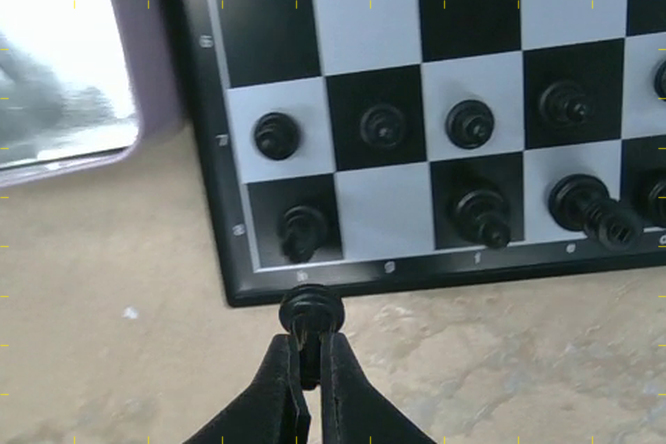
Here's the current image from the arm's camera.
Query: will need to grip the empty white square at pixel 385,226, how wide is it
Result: 3.2 centimeters
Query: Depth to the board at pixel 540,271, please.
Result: 21.5 centimeters
